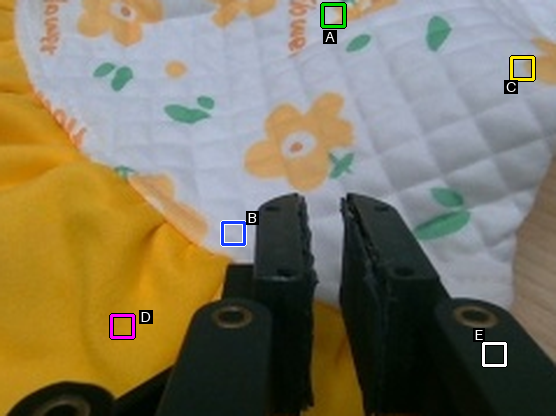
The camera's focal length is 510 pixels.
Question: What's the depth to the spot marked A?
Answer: 0.160 m

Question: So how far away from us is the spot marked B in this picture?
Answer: 0.119 m

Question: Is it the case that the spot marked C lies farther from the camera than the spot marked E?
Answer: yes

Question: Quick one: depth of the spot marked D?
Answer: 0.114 m

